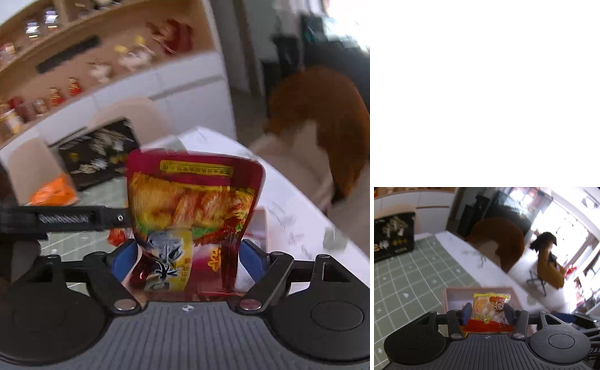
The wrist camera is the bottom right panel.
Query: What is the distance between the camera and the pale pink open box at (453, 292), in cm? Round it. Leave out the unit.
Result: 24
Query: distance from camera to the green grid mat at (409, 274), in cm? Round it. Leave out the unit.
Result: 26
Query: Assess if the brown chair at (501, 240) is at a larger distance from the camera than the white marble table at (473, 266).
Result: yes
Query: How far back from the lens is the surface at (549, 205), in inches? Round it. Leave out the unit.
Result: 114
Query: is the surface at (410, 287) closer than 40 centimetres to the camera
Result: yes
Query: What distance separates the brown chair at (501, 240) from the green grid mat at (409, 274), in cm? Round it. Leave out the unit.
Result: 75
